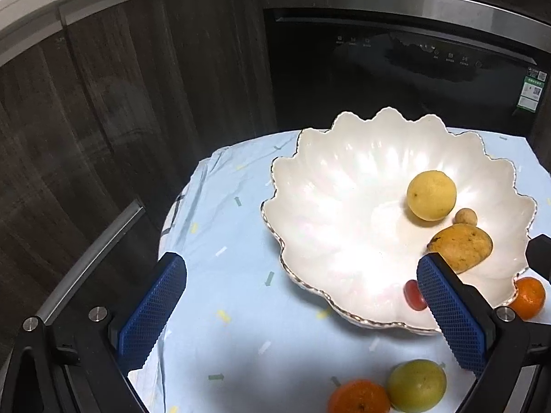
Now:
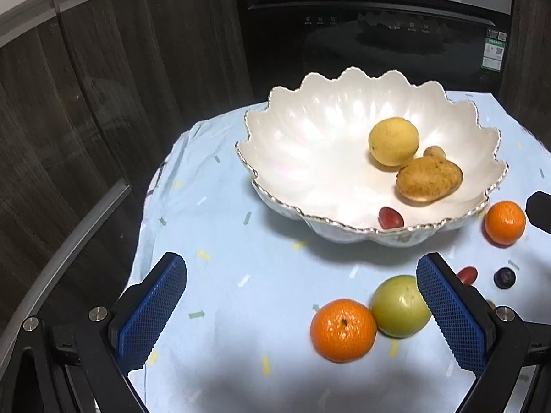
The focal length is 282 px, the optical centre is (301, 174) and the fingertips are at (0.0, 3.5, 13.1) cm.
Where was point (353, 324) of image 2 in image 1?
[371, 407]
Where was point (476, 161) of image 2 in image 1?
[508, 231]
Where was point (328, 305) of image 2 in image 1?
[348, 387]
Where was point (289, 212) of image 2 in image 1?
[312, 291]
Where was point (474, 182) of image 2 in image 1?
[504, 255]
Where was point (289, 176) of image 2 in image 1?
[314, 236]
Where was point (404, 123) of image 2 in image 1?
[439, 177]
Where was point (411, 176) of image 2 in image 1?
[444, 251]
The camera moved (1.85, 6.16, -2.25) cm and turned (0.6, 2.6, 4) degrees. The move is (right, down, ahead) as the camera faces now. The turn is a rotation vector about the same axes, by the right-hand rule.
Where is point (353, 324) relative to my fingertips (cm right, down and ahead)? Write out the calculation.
Match in image 1: (371, 407)
Lens distortion: too large to triangulate
Depth by eye ≈ 16.4 cm
Right of the camera ≈ 3.5 cm
Down from the camera ≈ 9.8 cm
From the fingertips = (right, down, depth) − fingertips = (3.5, 9.8, 16.4) − (0.0, 3.5, 13.1) = (3.5, 6.3, 3.3) cm
Between the fingers? no
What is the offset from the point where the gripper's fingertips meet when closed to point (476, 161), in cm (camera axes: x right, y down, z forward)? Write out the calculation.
Match in image 1: (508, 231)
Lens distortion: too large to triangulate
Depth by eye ≈ 26.8 cm
Right of the camera ≈ 19.4 cm
Down from the camera ≈ -1.4 cm
From the fingertips = (right, down, depth) − fingertips = (19.4, -1.4, 26.8) − (0.0, 3.5, 13.1) = (19.4, -4.9, 13.7) cm
Between the fingers? no
